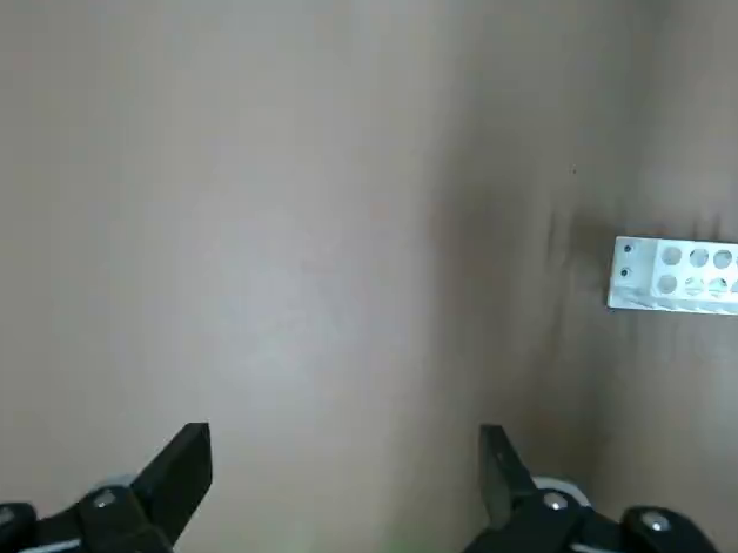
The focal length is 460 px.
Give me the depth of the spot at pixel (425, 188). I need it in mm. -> around 621mm
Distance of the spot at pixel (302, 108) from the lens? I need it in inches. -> around 23.9in
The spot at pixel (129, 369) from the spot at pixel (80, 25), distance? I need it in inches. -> around 18.4in
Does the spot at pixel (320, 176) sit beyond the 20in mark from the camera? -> yes
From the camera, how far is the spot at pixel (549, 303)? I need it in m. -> around 0.641m
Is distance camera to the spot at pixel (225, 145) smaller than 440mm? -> no
